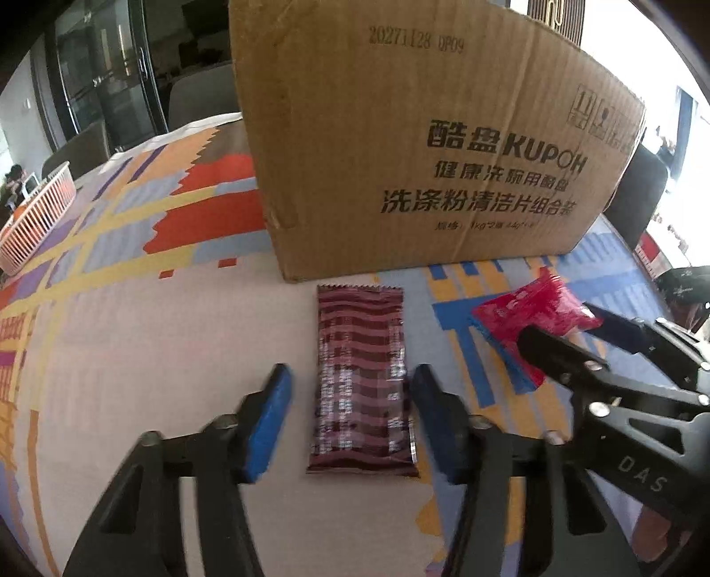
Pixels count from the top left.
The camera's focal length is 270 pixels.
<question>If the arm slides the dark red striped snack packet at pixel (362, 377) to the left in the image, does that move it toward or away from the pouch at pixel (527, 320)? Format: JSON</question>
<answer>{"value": "away from"}</answer>
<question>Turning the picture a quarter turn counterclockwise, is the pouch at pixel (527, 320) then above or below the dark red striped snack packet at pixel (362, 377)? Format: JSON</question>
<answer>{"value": "above"}</answer>
